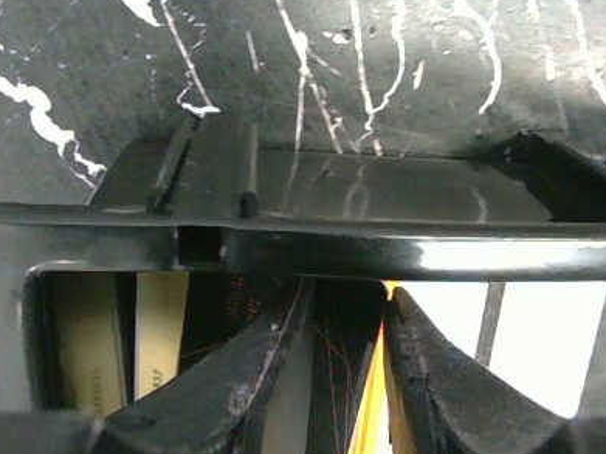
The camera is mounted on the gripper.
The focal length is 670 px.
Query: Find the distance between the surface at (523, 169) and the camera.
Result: 17.6 cm.
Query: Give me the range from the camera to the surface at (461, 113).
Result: 18.3 cm.
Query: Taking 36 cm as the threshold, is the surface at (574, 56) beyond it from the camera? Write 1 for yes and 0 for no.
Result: 0
